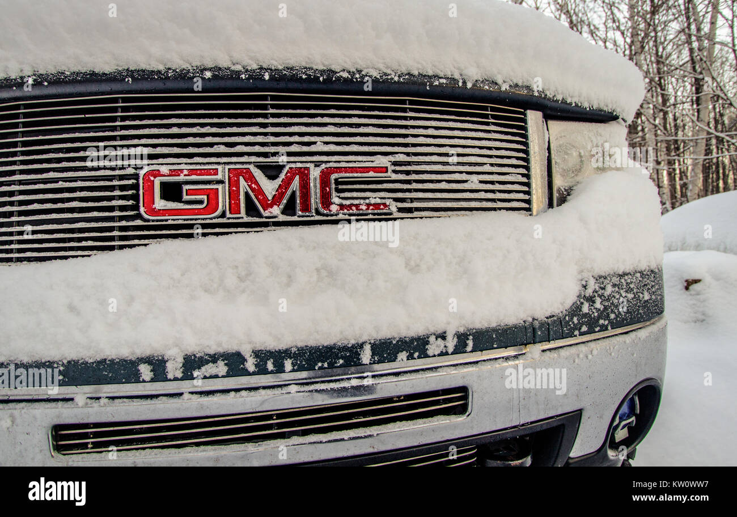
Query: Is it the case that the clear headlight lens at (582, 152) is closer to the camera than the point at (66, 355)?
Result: No.
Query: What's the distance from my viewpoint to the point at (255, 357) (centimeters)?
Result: 82.6 cm.
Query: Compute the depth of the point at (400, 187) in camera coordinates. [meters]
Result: 0.980 m.
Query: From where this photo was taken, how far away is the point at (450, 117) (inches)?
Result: 40.5 in.
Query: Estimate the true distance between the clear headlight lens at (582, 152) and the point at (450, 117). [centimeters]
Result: 36.6 cm.
